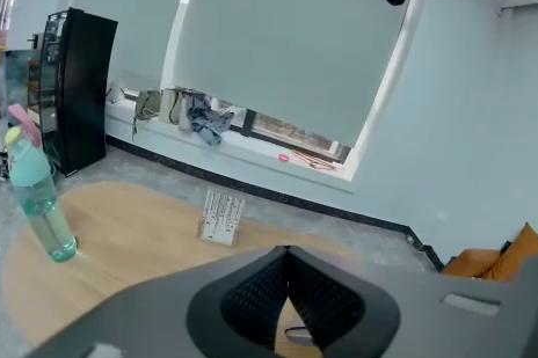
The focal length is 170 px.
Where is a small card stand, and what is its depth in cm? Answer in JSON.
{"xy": [220, 217], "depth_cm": 40.7}
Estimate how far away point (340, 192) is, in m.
1.446
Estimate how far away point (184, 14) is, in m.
1.075
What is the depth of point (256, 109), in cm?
137.5
